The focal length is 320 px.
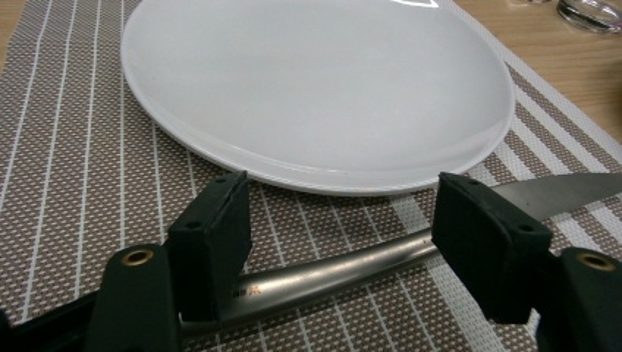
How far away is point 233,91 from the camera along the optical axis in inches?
6.11

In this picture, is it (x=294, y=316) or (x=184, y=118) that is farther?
(x=184, y=118)

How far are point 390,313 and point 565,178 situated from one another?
0.369 feet

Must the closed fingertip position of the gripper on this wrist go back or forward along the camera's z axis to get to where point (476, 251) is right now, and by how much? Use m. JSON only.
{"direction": "back", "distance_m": 0.037}

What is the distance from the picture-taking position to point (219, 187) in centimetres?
8.3

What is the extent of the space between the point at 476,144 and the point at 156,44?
16.0cm

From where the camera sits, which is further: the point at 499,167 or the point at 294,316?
the point at 499,167

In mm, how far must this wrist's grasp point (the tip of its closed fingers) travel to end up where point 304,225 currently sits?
20

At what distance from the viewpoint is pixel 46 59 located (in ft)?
0.523

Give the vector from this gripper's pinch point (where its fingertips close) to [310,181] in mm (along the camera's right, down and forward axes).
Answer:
(-11, -5, 0)

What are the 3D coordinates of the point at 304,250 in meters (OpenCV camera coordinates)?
(-0.002, 0.027, 0.116)

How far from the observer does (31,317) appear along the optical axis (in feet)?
0.303

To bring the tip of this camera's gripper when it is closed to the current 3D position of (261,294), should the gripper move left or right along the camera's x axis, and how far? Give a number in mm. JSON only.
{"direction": "left", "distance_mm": 26}

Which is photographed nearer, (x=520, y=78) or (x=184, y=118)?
(x=184, y=118)

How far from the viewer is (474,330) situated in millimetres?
107

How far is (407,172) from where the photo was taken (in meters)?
0.126

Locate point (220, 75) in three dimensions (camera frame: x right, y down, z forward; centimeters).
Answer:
(-4.6, -5.1, 16.1)

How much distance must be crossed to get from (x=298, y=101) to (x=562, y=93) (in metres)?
0.177

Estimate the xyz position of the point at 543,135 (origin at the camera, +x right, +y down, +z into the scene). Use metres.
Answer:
(0.129, -0.023, 0.175)

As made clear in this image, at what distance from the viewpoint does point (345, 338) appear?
100 millimetres

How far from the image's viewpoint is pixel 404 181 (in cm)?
11.9

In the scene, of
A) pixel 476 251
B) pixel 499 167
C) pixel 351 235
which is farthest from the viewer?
pixel 499 167

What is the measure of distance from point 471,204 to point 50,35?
0.219 meters

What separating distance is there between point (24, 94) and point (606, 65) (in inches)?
14.38

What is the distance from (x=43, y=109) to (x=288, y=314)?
0.139 m

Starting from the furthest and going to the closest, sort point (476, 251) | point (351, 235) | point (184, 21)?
1. point (184, 21)
2. point (351, 235)
3. point (476, 251)

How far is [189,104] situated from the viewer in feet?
0.468
